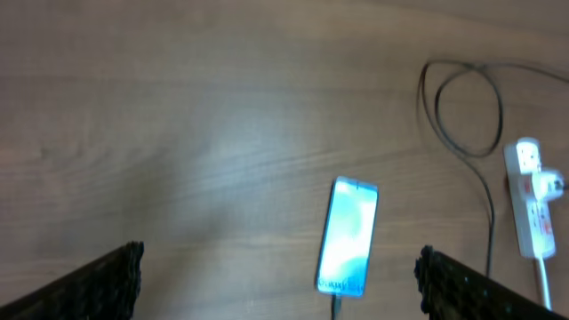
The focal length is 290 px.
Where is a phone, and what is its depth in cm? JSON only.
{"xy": [354, 199], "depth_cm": 42.5}
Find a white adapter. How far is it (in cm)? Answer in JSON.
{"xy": [536, 182], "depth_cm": 48.6}
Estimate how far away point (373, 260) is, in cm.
43.3
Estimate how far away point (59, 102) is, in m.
0.34
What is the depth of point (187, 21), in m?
0.39
